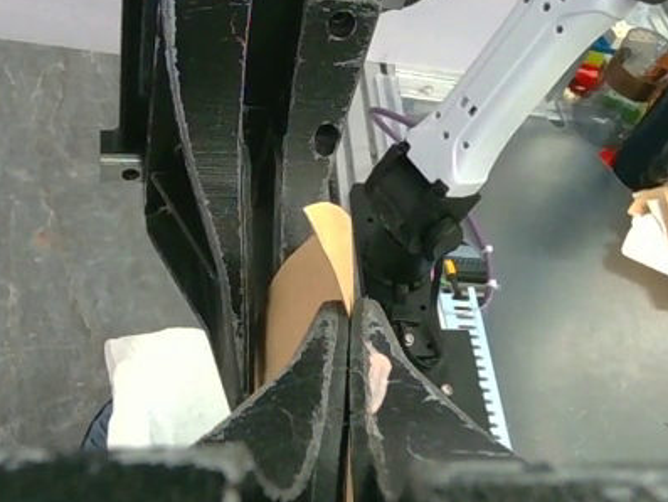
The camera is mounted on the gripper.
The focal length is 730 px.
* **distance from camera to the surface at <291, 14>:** 202 mm
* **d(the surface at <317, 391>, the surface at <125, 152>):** 172 mm
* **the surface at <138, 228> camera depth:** 667 mm
